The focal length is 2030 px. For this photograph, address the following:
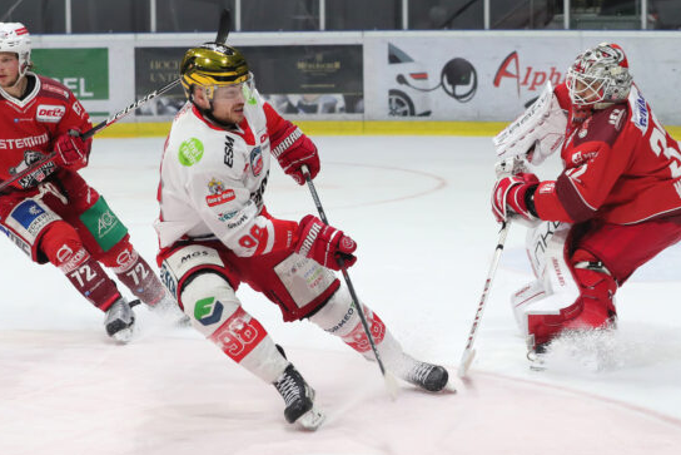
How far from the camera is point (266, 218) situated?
17.0 ft

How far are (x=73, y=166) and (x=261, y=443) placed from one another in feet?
7.64

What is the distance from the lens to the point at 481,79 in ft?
65.1

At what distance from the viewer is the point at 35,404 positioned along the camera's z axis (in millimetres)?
5545

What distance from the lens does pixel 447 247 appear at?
376 inches

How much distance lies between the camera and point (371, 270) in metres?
8.70

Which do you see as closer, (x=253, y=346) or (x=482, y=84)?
(x=253, y=346)

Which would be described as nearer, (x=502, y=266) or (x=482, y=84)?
(x=502, y=266)

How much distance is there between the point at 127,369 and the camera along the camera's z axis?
20.2ft

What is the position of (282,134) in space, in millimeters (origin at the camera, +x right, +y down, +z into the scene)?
(-173, -275, 6011)

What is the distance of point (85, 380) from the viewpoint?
5950 millimetres

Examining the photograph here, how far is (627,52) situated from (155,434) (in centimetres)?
1443

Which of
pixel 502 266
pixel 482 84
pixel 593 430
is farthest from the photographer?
pixel 482 84

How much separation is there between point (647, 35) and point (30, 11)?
696 centimetres

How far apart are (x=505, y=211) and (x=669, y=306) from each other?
4.74 feet

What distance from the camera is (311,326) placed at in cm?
694

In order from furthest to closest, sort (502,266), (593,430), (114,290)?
(502,266), (114,290), (593,430)

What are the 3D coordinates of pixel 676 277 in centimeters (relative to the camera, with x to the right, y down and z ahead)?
(135, 20, 813)

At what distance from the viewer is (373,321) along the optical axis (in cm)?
551

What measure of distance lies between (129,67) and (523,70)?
3990 mm

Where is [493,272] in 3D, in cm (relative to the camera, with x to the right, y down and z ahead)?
(46, 14, 608)

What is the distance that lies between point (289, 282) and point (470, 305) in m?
2.17

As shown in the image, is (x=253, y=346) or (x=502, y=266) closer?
(x=253, y=346)
